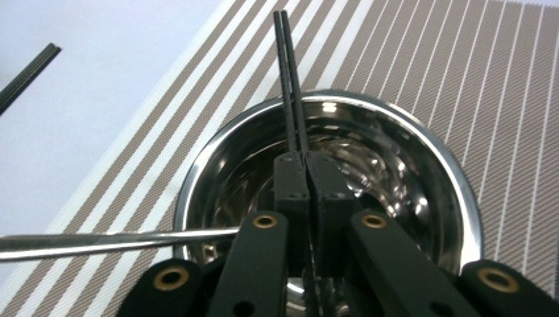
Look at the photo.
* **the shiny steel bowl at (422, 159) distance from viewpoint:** 139 millimetres
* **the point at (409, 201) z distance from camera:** 153 millimetres
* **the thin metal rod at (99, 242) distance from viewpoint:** 100 millimetres
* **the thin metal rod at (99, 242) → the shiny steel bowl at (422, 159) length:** 142 millimetres
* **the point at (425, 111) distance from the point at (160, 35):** 261 millimetres
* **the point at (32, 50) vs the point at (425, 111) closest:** the point at (425, 111)
